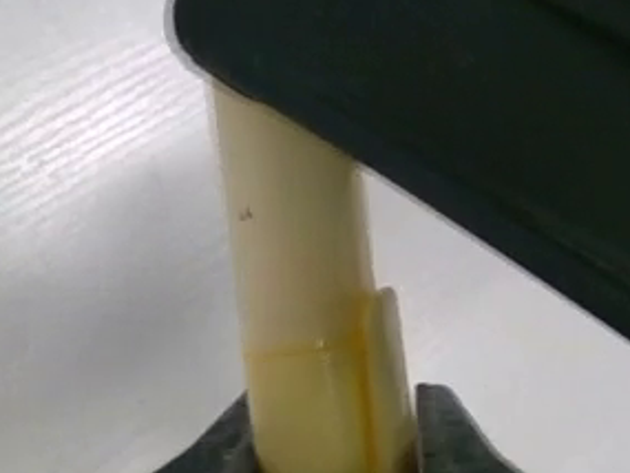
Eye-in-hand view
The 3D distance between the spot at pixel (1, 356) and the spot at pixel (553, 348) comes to 20.2 cm.
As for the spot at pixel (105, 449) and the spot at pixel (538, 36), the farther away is the spot at pixel (105, 449).
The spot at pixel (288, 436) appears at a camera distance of 10.4 cm.
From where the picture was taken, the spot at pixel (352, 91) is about 8.7 cm away.
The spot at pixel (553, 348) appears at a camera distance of 33.3 cm.
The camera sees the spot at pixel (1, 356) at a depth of 24.2 cm.
